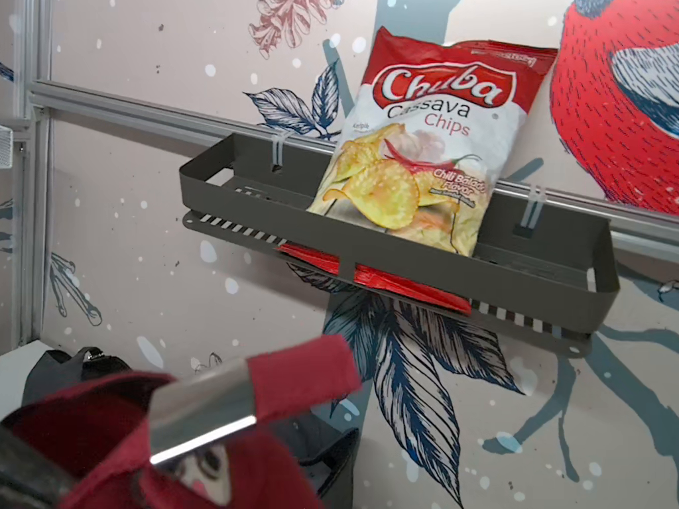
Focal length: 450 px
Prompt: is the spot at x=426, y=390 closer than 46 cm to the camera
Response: no

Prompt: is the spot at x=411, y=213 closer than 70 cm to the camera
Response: yes

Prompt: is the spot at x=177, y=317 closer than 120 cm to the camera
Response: yes

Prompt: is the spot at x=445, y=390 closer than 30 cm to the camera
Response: no

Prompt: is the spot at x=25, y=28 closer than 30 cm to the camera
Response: no

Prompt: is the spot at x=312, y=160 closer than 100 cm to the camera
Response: yes

